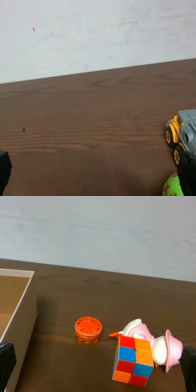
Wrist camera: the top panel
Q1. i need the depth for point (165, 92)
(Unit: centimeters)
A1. Roughly 44.2 centimeters from the viewpoint.

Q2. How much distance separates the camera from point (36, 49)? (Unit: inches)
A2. Maybe 22.0 inches.

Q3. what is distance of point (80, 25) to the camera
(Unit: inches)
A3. Maybe 20.7 inches.

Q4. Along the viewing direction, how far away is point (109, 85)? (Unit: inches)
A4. 20.2 inches from the camera.

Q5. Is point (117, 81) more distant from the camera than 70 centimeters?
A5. nope

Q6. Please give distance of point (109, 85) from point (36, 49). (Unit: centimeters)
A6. 26.3 centimeters

